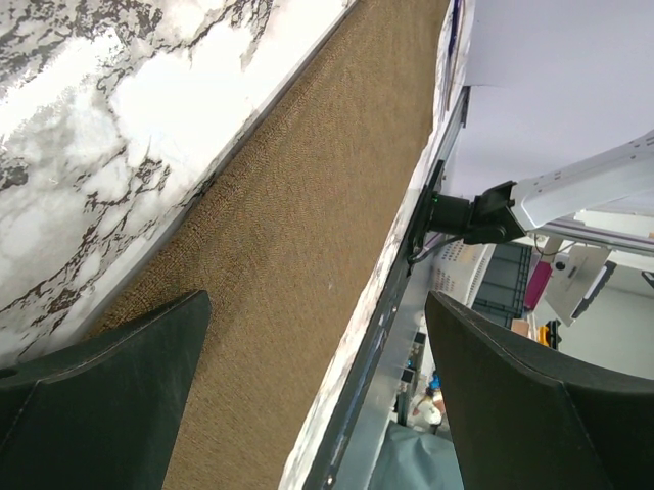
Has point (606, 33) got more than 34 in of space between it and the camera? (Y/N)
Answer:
N.
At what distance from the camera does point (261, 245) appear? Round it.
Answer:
Point (261, 245) has a depth from the camera of 7 in.
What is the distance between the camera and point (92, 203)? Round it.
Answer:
Point (92, 203) lies at roughly 4 in from the camera.
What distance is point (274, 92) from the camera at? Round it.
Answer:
The estimated depth of point (274, 92) from the camera is 7 in.
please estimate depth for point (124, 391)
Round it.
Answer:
The camera is separated from point (124, 391) by 4 in.
